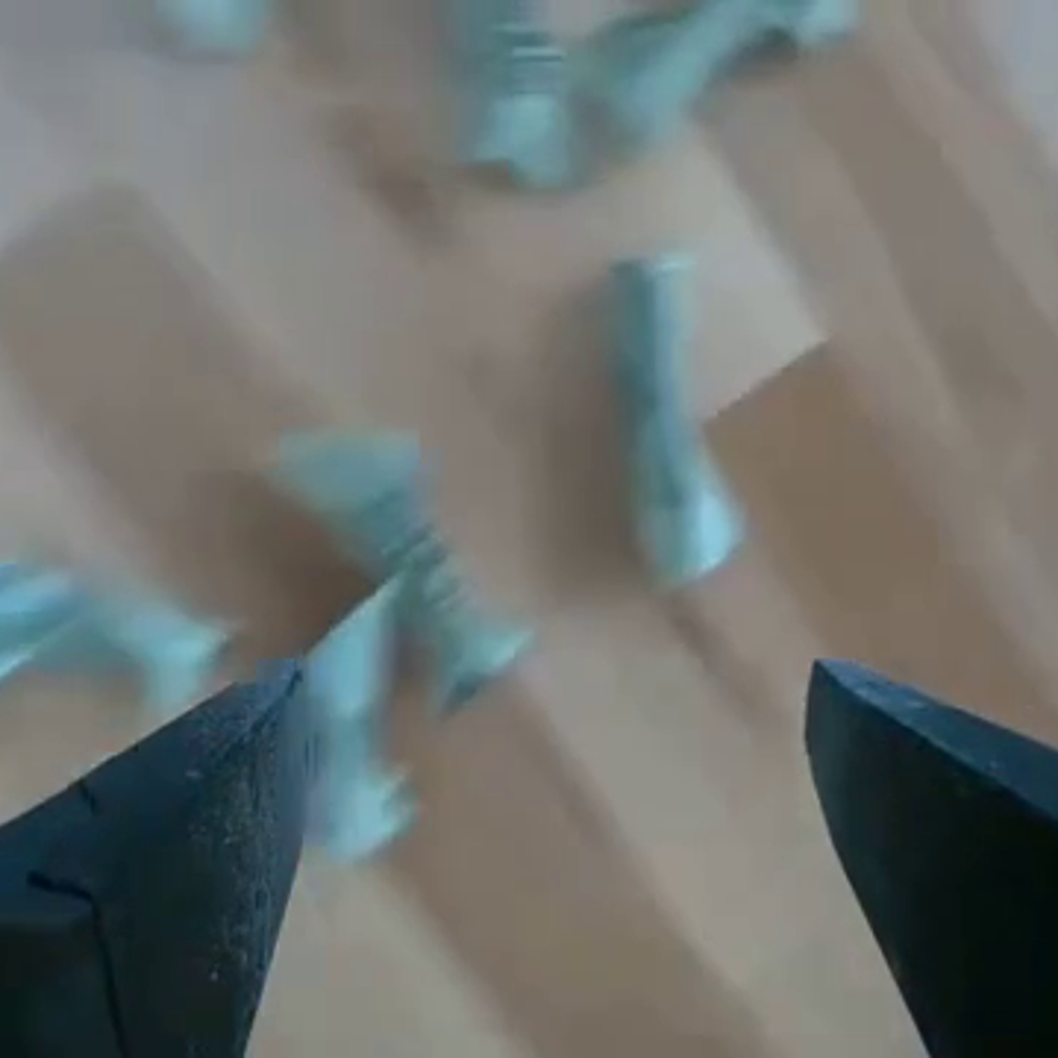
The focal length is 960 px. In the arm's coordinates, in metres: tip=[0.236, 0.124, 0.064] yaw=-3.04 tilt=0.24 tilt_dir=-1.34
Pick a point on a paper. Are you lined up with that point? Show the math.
Paper: at (354, 474)
Spot straight below the gripper: (546, 580)
Offset right in the picture ≈ -0.036 m
Offset up in the picture ≈ 0.021 m
Picture right, in the arm's axes = (cos(yaw), sin(yaw)) = (cos(-3.04), sin(-3.04)) = (-0.995, -0.101)
Picture up, in the arm's axes = (-sin(yaw), cos(yaw)) = (0.101, -0.995)
Move = offset right × picture right + offset up × picture up = -0.036 × (-0.995, -0.101) + 0.021 × (0.101, -0.995) = (0.038, -0.017) m
New position = tip + move = (0.236, 0.124) + (0.038, -0.017) = (0.274, 0.107) m
Length of the move = √(0.038² + (-0.017)²) = 0.042 m
Lined up (within 0.02 m)? 0.042 ≥ 0.02, so no
